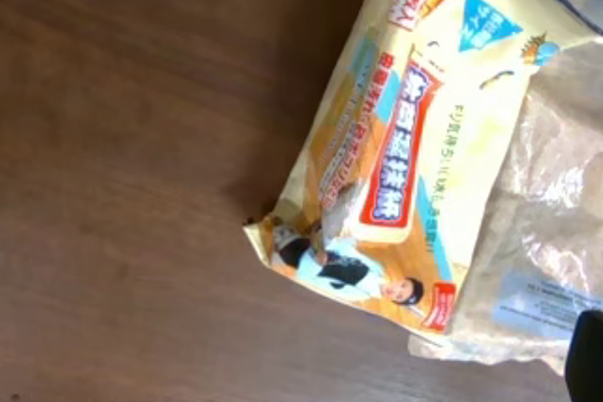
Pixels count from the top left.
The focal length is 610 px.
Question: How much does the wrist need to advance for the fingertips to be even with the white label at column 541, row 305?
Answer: 20.1 centimetres.

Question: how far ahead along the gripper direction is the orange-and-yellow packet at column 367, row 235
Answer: 17.6 centimetres.

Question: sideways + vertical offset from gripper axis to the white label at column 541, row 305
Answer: Right by 15.4 centimetres, down by 17.0 centimetres.

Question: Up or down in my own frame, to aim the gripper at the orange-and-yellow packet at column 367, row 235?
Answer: Down.

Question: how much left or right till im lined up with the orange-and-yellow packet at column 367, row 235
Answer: Right by 4.6 centimetres.

